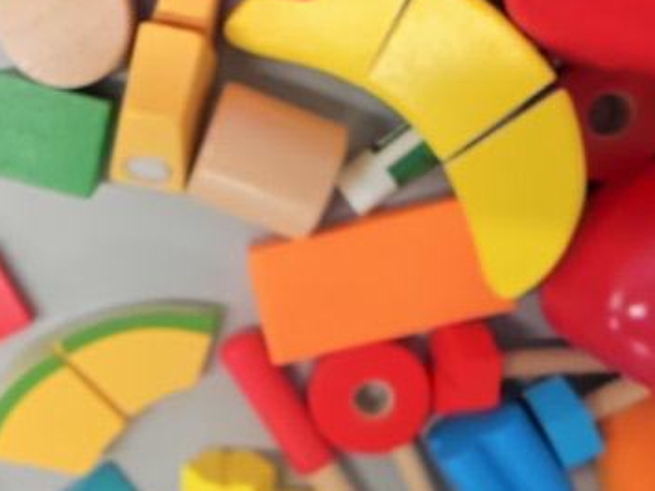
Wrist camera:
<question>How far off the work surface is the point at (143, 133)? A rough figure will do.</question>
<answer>~5 centimeters.</answer>
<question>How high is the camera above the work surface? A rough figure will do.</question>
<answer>~35 centimeters.</answer>
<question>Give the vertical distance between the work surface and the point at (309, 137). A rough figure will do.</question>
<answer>~4 centimeters.</answer>
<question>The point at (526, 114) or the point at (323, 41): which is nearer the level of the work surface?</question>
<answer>The point at (323, 41).</answer>
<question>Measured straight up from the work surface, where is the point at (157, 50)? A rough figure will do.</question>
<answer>~5 centimeters.</answer>
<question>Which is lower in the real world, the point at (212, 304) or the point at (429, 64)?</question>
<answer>The point at (212, 304).</answer>
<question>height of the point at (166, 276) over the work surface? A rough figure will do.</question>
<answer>~0 centimeters.</answer>
